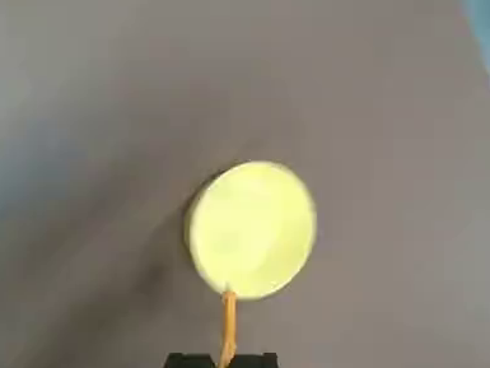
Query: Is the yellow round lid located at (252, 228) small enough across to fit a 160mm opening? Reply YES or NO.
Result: YES
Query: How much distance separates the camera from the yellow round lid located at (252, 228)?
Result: 469mm
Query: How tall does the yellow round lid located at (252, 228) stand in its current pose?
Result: 44mm
